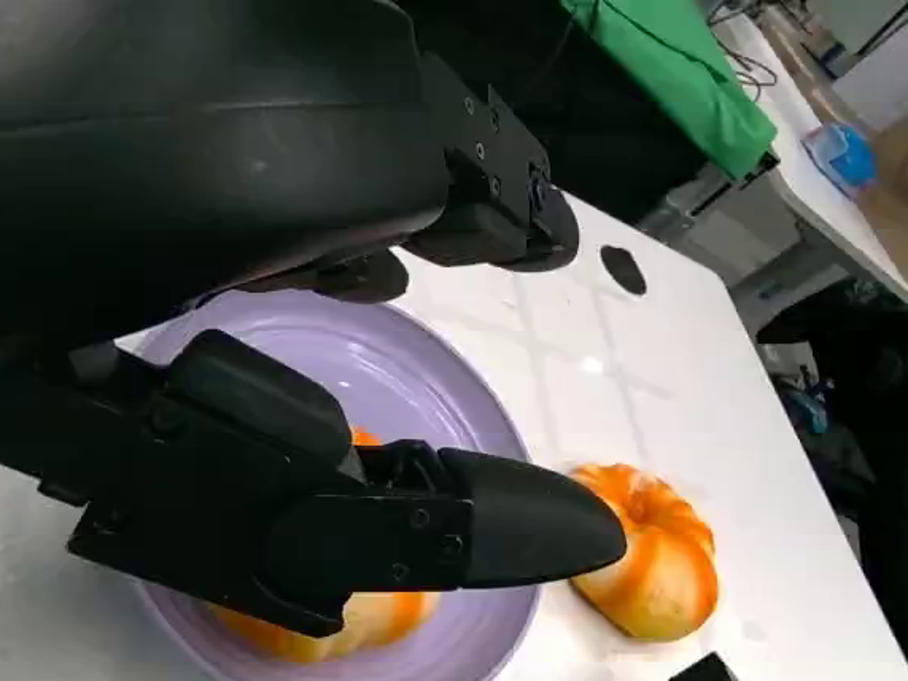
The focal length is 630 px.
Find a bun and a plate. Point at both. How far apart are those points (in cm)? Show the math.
Bun: pixel (649, 543), depth ≈ 32.2 cm
Plate: pixel (420, 390), depth ≈ 32.6 cm
Difference across the image ≈ 14.2 cm
Depth difference = 32.6 − 32.2 = 0.4 cm
Distance = √(difference across the image² + depth difference²) = √(14.2² + 0.4²) = 14.2 cm
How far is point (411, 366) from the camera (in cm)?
32.7
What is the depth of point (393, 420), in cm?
31.1
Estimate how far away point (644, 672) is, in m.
0.332
